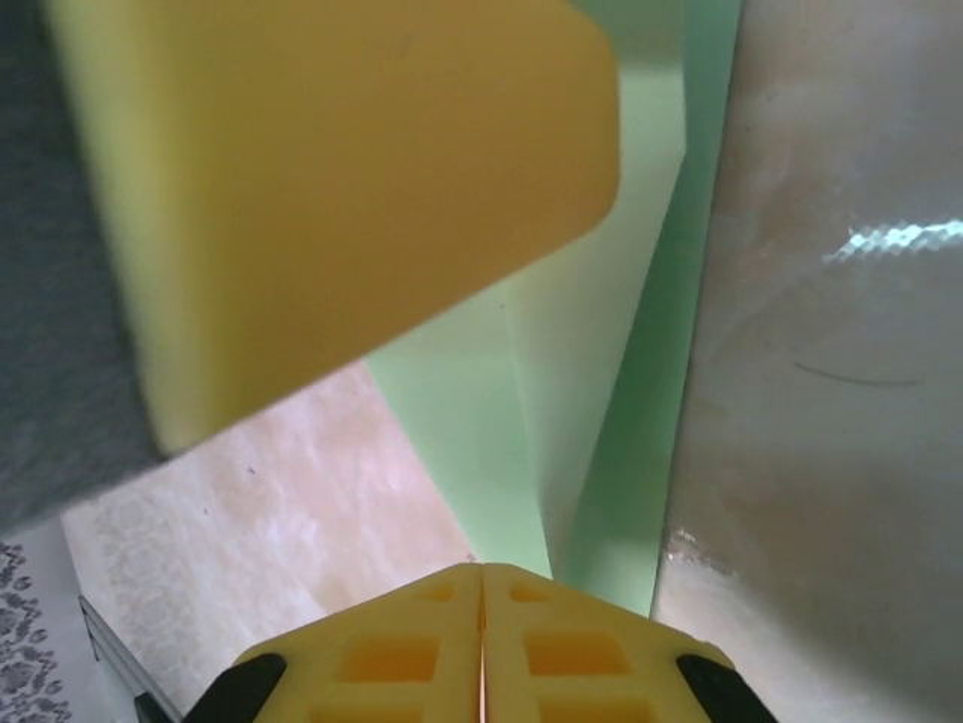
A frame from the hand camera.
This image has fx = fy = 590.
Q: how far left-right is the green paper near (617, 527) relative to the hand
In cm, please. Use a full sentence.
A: Relative to the jaws, the side-to-side position of the green paper near (617, 527) is 2.3 cm to the right.
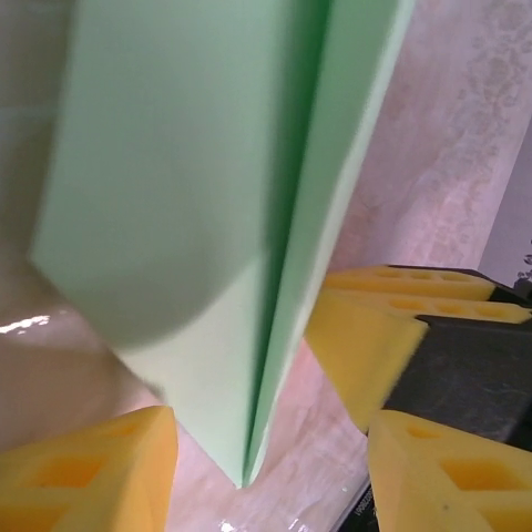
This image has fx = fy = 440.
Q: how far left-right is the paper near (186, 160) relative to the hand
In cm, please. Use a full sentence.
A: Relative to the jaws, the side-to-side position of the paper near (186, 160) is 1.7 cm to the left.
